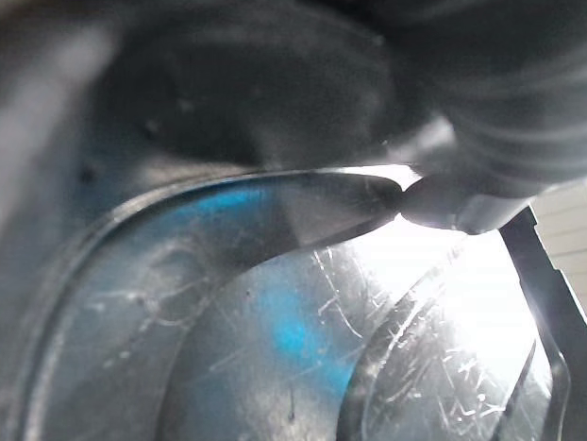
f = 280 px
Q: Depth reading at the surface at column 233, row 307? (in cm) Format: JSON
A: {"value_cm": 7.9}
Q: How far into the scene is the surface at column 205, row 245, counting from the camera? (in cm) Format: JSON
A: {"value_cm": 8.0}
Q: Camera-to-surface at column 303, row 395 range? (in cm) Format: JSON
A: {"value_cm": 7.8}
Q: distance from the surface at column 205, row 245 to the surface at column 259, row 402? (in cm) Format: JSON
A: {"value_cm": 4.4}
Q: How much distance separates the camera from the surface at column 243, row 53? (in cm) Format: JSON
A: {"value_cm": 6.3}
